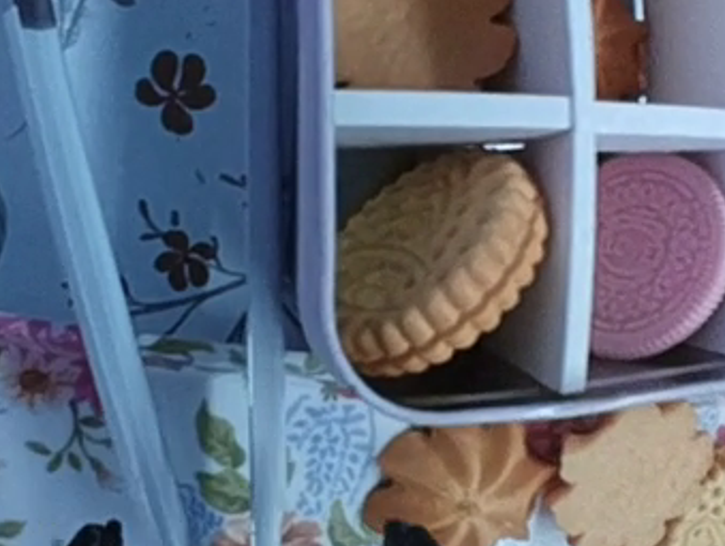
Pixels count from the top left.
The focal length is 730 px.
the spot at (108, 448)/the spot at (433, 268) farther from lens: the spot at (108, 448)
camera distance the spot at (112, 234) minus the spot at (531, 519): -3 centimeters
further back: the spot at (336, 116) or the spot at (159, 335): the spot at (159, 335)
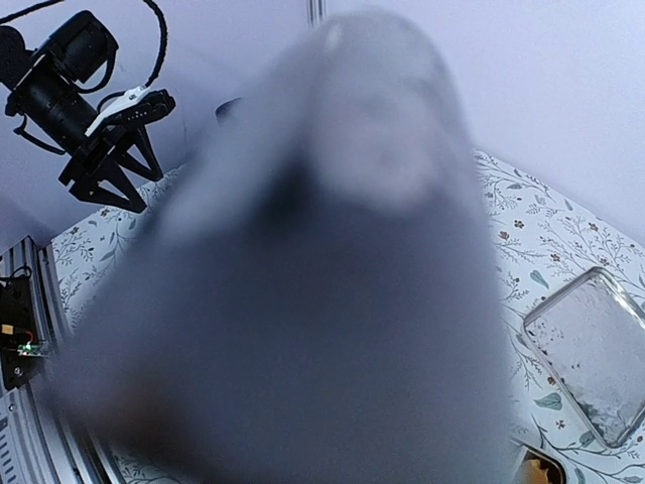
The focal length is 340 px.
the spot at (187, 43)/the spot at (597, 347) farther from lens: the spot at (187, 43)
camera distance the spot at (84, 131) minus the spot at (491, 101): -23 centimeters
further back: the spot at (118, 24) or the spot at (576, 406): the spot at (118, 24)
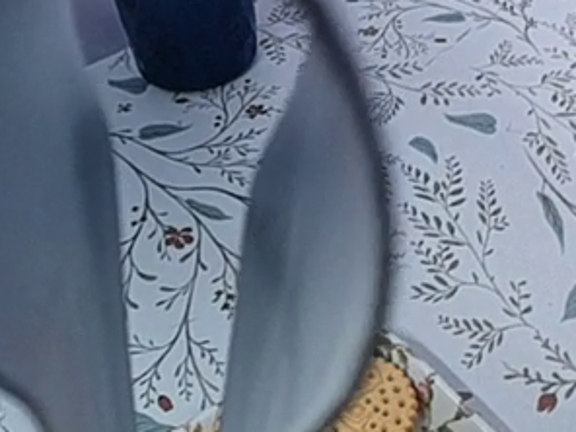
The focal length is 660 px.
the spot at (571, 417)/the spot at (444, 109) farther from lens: the spot at (444, 109)
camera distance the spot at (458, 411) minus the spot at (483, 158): -12 centimeters
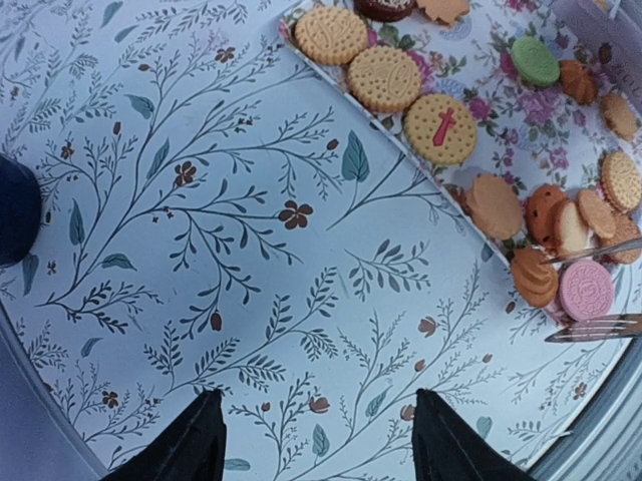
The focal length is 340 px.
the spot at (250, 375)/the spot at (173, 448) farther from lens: the spot at (250, 375)
